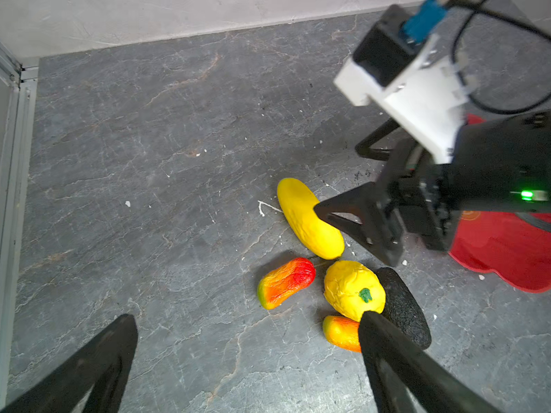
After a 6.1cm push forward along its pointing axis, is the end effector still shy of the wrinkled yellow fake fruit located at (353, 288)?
yes
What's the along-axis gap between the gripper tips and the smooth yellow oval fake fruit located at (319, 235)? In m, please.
0.193m
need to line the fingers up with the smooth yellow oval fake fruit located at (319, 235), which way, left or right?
right
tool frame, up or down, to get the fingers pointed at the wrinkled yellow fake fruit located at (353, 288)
down
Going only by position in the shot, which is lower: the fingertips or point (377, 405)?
point (377, 405)
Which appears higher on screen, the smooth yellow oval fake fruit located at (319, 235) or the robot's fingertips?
the smooth yellow oval fake fruit located at (319, 235)
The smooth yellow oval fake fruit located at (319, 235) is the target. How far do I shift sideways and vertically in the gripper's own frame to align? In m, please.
right: 0.097m, down: 0.094m
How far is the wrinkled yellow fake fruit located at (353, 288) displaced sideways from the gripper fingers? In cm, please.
right: 12.4cm
